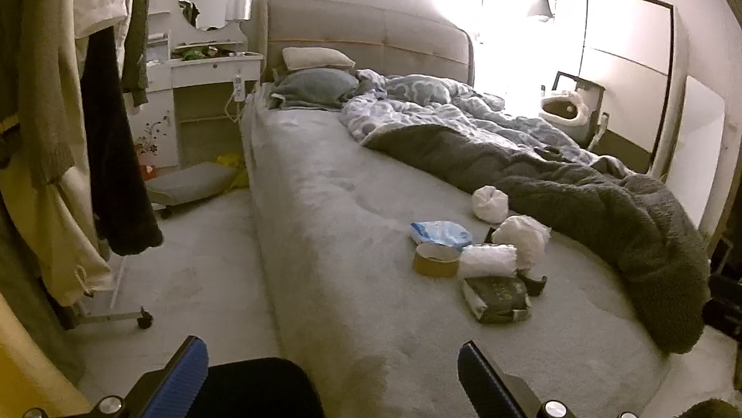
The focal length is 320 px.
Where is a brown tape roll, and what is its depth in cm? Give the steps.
Location: (436, 261)
Opposite edges: (413, 255), (458, 266)
Span in the image = sqrt((458 - 413)^2 + (266 - 255)^2) = 46 px
True span: about 5.3 cm
Depth = focal length * true span / span in the image = 320 * 5.3 / 46 = 36.9 cm
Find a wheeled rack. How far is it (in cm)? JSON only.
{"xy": [113, 315], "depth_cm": 71.3}
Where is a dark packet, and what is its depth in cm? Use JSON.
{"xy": [496, 298], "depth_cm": 28.9}
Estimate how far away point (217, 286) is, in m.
0.94
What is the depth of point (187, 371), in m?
0.09
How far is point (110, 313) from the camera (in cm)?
72.2
